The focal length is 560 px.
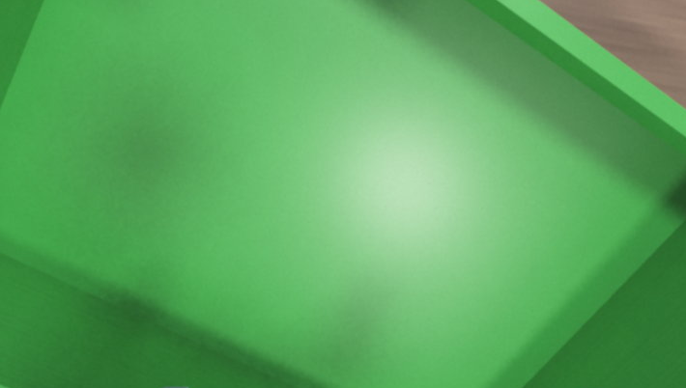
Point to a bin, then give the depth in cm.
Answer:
[313,204], 23.6 cm

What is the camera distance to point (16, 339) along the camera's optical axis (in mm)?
207

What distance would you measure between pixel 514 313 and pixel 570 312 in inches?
1.05

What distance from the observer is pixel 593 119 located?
0.743 ft

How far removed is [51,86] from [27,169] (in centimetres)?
3.8

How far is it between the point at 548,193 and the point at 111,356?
19.5 centimetres

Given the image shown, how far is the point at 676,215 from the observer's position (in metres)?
0.246

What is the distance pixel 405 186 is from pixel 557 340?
113 mm

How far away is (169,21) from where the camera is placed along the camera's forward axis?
204mm

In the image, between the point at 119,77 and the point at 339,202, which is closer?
the point at 119,77

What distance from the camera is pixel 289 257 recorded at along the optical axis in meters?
0.245

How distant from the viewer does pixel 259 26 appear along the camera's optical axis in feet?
0.675

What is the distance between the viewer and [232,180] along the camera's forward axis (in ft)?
0.753

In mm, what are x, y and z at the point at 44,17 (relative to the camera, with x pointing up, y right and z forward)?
(64, -108, 201)

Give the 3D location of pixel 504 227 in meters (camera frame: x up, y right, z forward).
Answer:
(-0.015, 0.071, 0.245)

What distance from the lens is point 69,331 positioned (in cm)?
22.4
